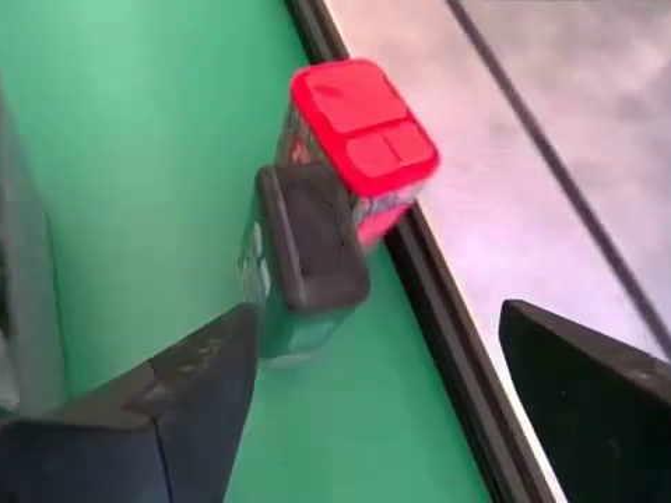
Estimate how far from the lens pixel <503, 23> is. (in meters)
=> 1.865
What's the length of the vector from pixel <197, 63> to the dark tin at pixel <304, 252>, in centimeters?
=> 19.7
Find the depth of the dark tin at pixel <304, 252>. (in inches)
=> 6.2
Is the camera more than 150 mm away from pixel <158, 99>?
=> Yes.
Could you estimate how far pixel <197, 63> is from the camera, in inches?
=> 11.5
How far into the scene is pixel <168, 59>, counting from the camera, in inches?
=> 11.3
